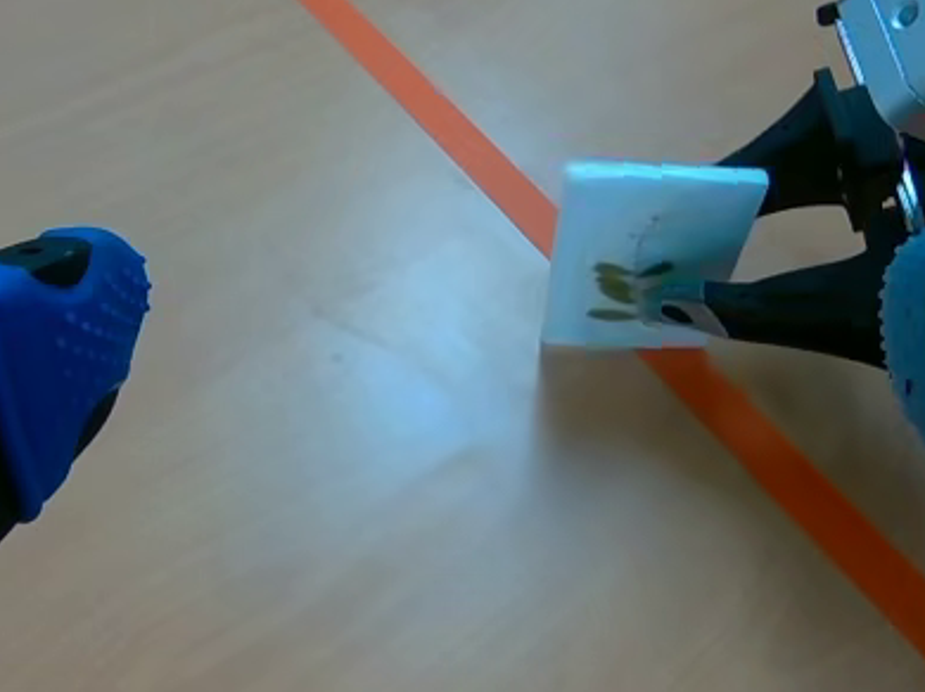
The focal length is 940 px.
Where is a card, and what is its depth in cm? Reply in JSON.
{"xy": [648, 252], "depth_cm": 29.8}
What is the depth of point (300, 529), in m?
0.299
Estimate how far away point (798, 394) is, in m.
0.331
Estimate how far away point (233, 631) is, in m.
0.280
